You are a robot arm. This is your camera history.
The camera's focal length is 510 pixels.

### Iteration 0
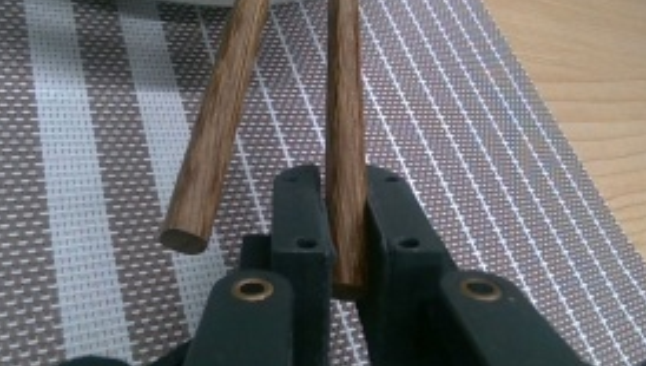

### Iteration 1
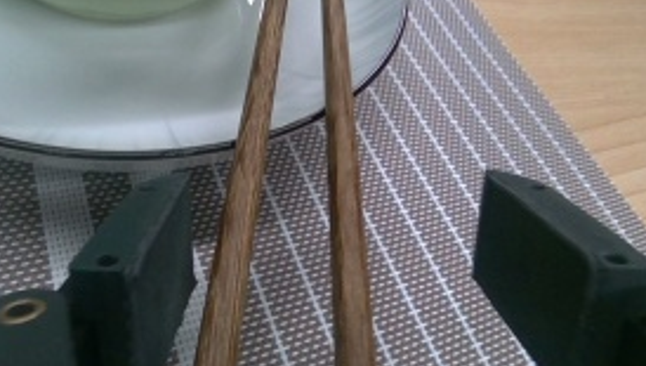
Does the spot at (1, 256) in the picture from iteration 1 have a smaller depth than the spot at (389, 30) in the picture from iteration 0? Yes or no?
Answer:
Yes
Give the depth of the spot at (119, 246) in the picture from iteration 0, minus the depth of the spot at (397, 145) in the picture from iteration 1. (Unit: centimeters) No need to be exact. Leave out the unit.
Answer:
-7
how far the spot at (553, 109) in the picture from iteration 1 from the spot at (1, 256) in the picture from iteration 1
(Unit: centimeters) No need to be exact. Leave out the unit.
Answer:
20
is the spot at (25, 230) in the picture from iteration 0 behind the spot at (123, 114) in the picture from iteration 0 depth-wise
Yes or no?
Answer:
No
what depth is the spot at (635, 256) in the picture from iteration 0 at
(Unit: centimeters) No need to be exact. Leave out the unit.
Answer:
19
